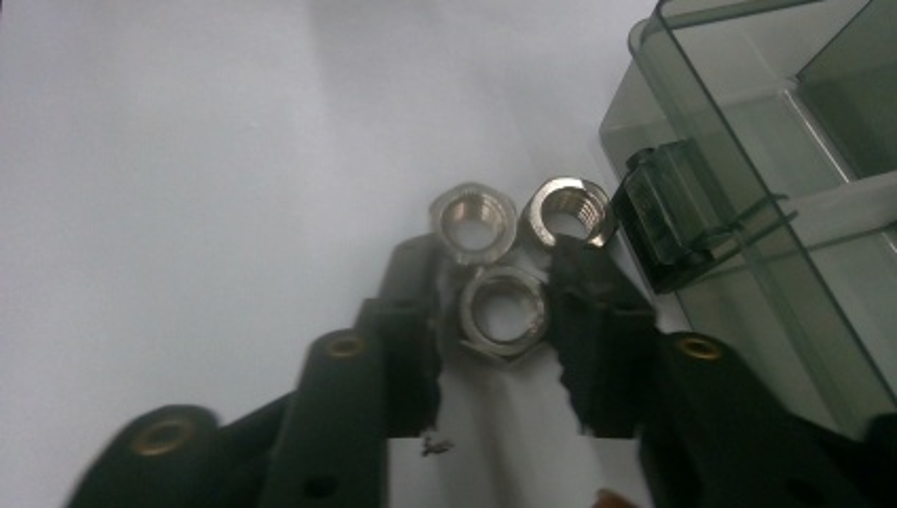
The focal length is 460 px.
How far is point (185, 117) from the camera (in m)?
0.14
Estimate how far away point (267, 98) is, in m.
0.14
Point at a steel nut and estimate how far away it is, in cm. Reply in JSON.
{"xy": [472, 212], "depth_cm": 10.2}
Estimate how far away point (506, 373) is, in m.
0.11
